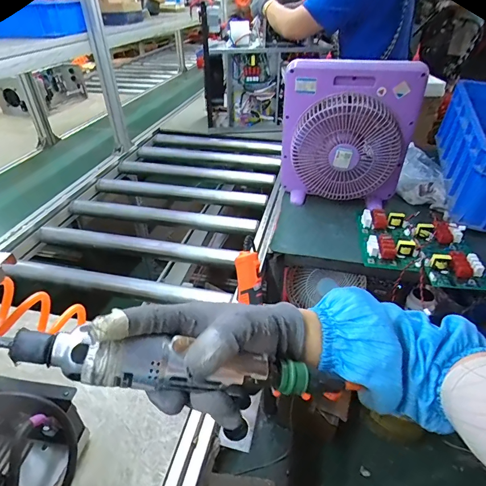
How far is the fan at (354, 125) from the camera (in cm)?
86.0
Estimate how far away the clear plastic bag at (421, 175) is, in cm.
102.1
